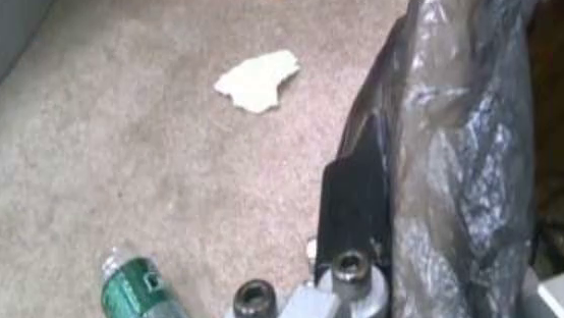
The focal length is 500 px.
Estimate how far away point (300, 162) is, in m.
0.663
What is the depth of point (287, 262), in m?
0.565
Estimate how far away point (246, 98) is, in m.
0.737
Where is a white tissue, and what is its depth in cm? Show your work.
Position in the image: (250, 83)
Edges: (231, 98), (298, 64)
Span in the image = √((298 − 231)² + (98 − 64)²) = 75 px
Actual span ≈ 11.1 cm
Distance from the camera = focal length × actual span ÷ span in the image = 500 × 11.1 ÷ 75 = 74.0 cm
